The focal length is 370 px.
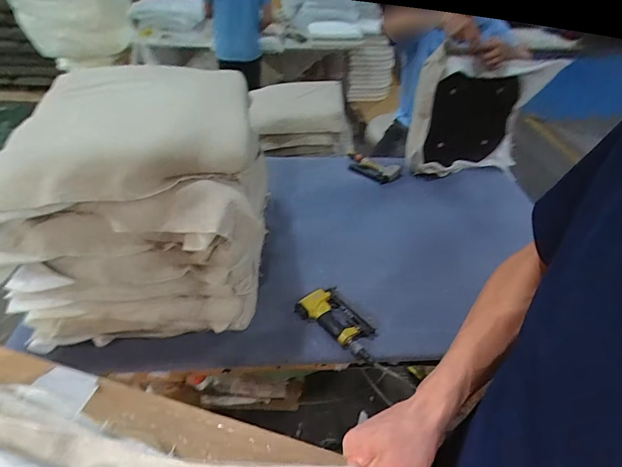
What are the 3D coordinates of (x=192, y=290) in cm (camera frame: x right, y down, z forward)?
(-28.2, 13.6, 87.6)

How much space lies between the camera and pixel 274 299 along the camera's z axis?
1.065m

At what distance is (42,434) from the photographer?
1.434ft

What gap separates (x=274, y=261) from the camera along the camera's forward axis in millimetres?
1178

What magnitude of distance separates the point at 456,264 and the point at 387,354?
2.630ft

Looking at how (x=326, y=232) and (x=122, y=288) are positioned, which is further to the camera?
(x=326, y=232)

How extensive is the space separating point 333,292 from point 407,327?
9.09 inches

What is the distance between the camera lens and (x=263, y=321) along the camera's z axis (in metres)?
1.026

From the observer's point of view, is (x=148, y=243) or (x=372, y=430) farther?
(x=148, y=243)

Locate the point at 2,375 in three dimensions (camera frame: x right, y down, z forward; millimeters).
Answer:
(-516, 237, 615)

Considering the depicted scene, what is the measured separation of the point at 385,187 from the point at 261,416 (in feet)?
3.601

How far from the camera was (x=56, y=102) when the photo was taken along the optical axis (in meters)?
1.171

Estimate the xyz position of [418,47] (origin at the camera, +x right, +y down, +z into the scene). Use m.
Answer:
(0.355, -0.612, 1.208)

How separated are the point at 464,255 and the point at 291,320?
95.9cm

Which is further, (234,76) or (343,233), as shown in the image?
(343,233)

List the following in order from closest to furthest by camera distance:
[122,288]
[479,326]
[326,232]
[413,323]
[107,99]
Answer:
[479,326] → [122,288] → [413,323] → [107,99] → [326,232]

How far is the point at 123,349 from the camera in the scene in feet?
3.056

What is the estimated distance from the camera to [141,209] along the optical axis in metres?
0.687

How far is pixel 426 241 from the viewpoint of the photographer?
1.562 m

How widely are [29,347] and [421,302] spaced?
1.038 m

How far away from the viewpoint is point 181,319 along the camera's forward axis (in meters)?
0.930

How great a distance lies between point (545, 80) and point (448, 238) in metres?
0.727

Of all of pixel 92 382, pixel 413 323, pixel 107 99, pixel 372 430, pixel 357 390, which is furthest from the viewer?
pixel 357 390
